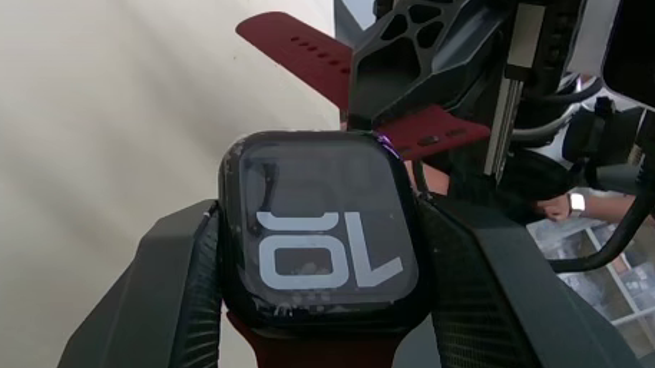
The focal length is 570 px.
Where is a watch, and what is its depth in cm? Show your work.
Position in the image: (326, 267)
Opposite edges: (230, 317), (422, 317)
Span in the image = 422 - 230 = 192 px
Actual span ~ 2.9 cm
Distance = focal length * actual span / span in the image = 570 * 2.9 / 192 = 8.6 cm
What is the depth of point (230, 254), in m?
0.088
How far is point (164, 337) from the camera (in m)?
0.063
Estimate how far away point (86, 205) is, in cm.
17.7
